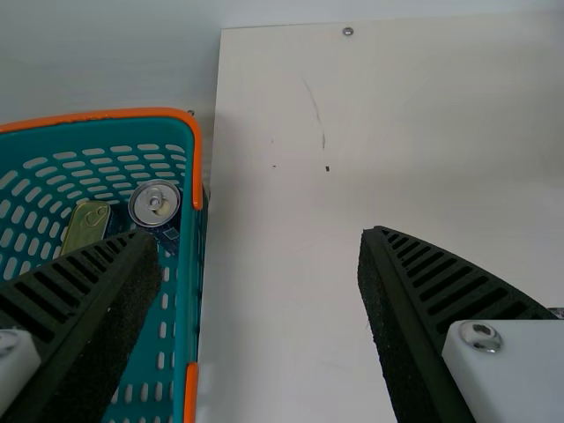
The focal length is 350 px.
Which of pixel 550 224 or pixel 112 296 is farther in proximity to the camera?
pixel 550 224

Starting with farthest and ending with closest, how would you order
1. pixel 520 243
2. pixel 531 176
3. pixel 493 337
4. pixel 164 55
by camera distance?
1. pixel 164 55
2. pixel 531 176
3. pixel 520 243
4. pixel 493 337

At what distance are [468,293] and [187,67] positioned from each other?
0.53 meters

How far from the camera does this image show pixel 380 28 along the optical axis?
1.469 feet

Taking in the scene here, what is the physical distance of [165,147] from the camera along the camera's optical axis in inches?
15.63

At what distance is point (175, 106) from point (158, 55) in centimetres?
10.7

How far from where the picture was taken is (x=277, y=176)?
372 millimetres

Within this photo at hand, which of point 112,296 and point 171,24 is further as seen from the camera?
point 171,24

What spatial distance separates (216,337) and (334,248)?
0.14 m

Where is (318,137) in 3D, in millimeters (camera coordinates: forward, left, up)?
(389, -41, 78)

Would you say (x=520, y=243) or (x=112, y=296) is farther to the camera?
(x=520, y=243)

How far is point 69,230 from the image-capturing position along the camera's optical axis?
462 mm

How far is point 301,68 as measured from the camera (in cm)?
42.9

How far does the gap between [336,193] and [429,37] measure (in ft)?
0.84

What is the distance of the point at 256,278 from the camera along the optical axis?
13.03 inches

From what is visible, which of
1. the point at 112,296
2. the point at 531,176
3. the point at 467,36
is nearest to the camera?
the point at 112,296

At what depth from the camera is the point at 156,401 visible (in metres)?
0.41

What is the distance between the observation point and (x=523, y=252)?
327 millimetres

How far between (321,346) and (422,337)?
250 millimetres

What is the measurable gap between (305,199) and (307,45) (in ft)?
0.71

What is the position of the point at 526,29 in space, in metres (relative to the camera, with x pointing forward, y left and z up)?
(0.435, -0.312, 0.226)

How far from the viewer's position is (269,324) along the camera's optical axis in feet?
1.03

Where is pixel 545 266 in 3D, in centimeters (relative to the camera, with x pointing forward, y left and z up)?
(32.0, -24.8, -5.7)
